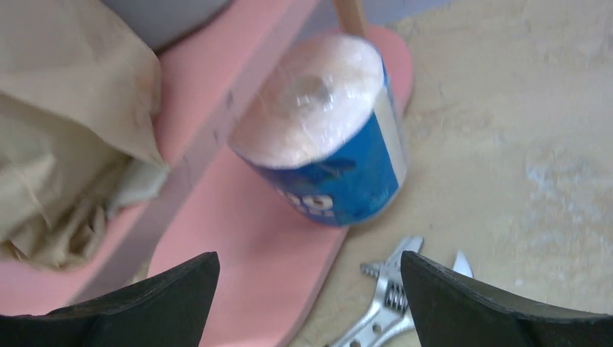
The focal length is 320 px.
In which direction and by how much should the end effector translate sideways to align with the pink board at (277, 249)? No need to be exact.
About 3 centimetres to the left, I think.
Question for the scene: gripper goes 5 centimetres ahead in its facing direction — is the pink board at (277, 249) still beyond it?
Yes.
